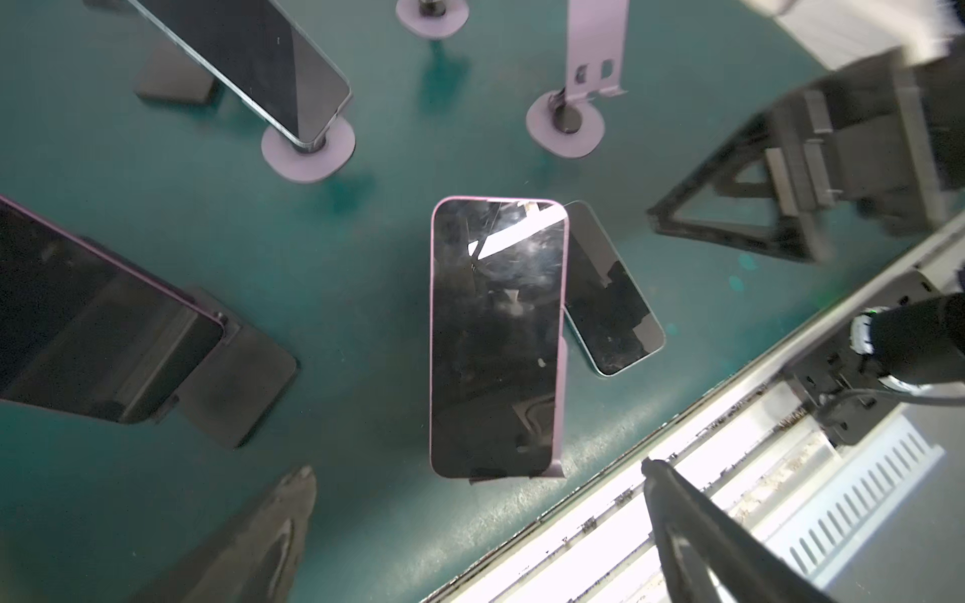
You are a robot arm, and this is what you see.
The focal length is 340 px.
Relative to the hand, does the purple phone seen at [98, 325] fall on the left or right?
left

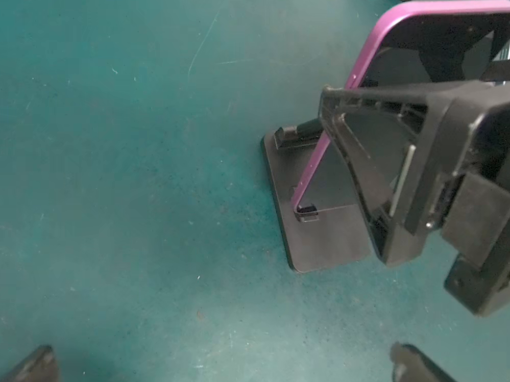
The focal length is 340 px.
Relative to the hand, does the purple-edged phone fall on the left or right?
right

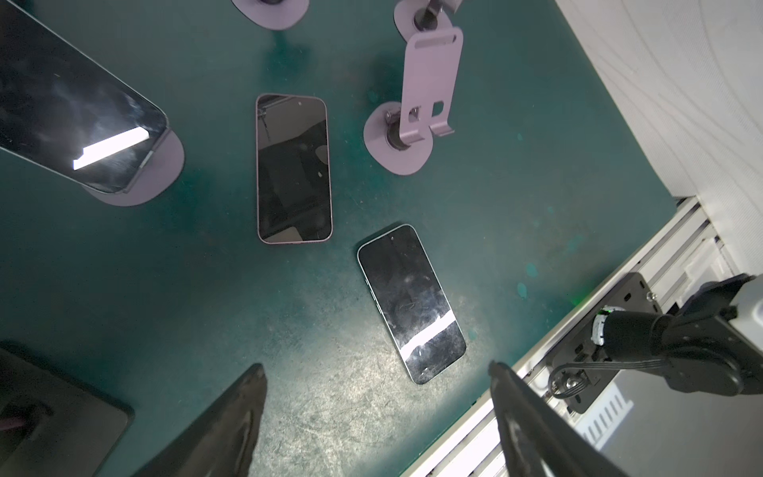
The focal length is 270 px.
Relative to the hand, does the phone seen at [401, 279] fall on the left or right?
right

